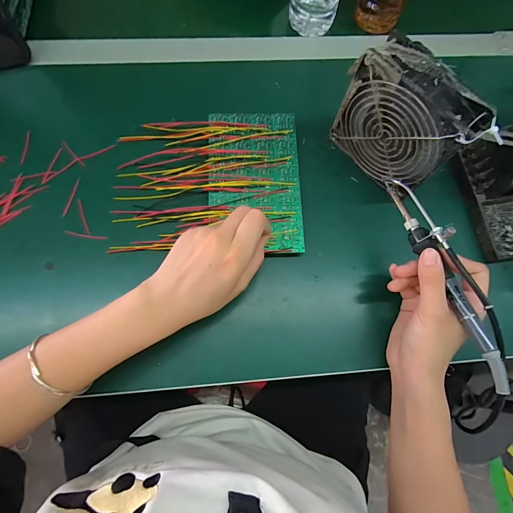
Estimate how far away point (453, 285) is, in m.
0.26
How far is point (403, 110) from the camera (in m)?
0.29
